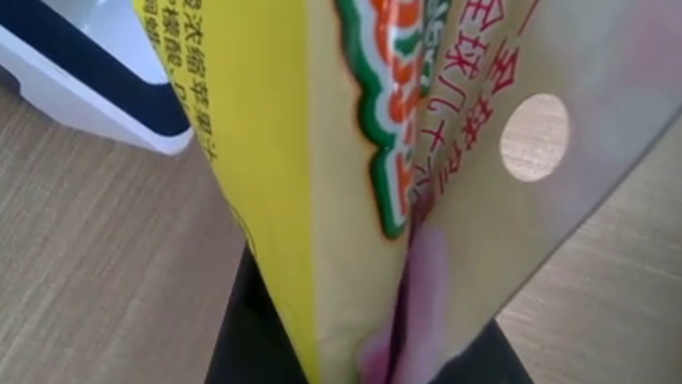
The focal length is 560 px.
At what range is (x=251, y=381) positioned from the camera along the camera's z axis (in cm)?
7.2

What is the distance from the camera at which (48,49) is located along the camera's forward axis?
0.512ft

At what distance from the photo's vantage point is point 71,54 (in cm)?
16.1

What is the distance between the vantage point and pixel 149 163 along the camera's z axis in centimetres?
24.2

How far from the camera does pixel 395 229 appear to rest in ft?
0.20

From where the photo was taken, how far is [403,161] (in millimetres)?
58

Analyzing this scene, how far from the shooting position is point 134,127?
0.555ft

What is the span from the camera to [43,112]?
19.3 cm
